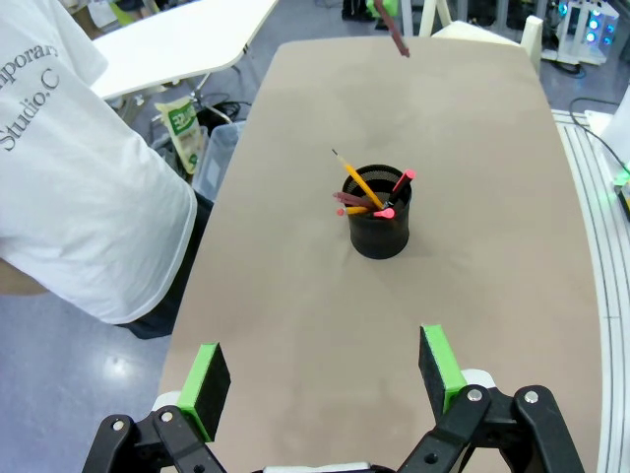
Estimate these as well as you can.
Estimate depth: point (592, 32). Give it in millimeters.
1692 millimeters
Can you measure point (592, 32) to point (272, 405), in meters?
2.984 meters
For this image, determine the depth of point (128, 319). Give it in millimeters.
615 millimeters
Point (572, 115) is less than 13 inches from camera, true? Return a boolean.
false
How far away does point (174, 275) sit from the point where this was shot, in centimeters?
65.2 centimeters
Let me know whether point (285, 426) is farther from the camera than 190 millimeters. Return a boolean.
true
